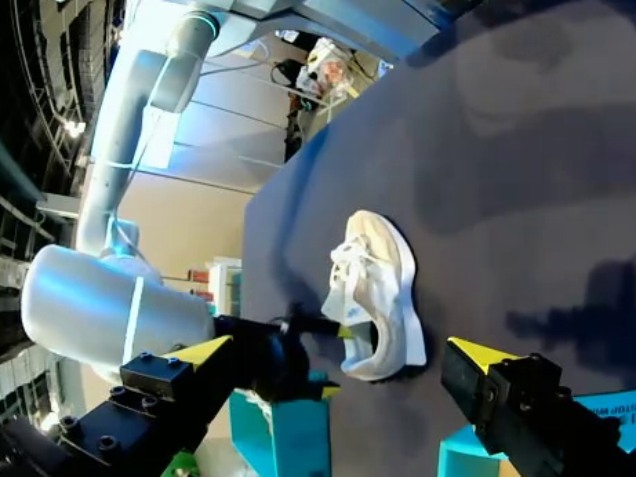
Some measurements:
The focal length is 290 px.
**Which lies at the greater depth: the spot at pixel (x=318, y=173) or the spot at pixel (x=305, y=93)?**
Of the spot at pixel (x=318, y=173) and the spot at pixel (x=305, y=93), the more distant from the viewpoint is the spot at pixel (x=305, y=93).

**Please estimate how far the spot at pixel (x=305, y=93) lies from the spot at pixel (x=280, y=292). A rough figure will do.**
distance from the spot at pixel (x=305, y=93) to the spot at pixel (x=280, y=292) is roughly 2266 mm

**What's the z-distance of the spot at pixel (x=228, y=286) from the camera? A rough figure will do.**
In camera coordinates, the spot at pixel (x=228, y=286) has a depth of 1988 mm.

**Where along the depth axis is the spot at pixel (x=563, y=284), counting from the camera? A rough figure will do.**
The spot at pixel (x=563, y=284) sits 240 mm from the camera.

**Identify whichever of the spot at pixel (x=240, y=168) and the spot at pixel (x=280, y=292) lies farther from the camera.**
When the spot at pixel (x=240, y=168) and the spot at pixel (x=280, y=292) are compared by camera distance, the farther is the spot at pixel (x=240, y=168).

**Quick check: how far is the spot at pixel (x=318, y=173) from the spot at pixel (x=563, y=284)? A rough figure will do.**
The distance from the spot at pixel (x=318, y=173) to the spot at pixel (x=563, y=284) is 637 mm.

